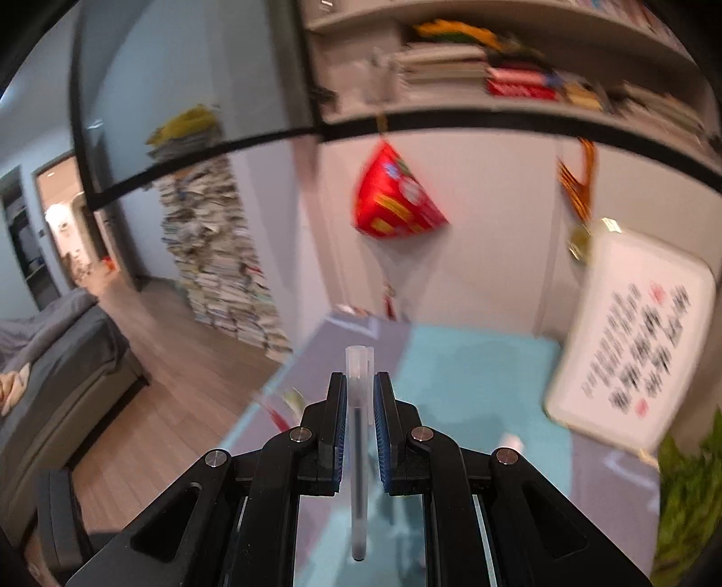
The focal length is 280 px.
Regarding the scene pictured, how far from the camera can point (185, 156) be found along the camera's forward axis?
316 mm

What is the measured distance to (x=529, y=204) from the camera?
43.6cm

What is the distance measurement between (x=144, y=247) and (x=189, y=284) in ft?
5.391

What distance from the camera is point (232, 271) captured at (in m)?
1.078

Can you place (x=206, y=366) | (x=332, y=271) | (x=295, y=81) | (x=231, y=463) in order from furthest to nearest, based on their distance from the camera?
(x=206, y=366) > (x=332, y=271) > (x=295, y=81) > (x=231, y=463)

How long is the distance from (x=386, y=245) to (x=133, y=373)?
140.6 centimetres

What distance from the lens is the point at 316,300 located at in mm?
783

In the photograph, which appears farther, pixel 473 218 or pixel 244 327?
pixel 244 327

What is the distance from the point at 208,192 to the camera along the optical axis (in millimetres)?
862

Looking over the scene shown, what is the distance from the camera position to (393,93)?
477mm

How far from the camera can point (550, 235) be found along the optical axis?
1.464ft

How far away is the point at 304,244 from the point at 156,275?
2.699 meters

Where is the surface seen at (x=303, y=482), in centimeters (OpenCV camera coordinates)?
(-1.5, 4.7, 6.3)

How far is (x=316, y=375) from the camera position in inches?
16.10

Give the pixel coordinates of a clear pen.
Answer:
(358, 452)

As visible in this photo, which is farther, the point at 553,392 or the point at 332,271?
the point at 332,271

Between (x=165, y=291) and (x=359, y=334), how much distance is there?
97.48 inches

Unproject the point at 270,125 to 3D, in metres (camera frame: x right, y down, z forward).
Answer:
(-0.180, -0.369, 0.454)
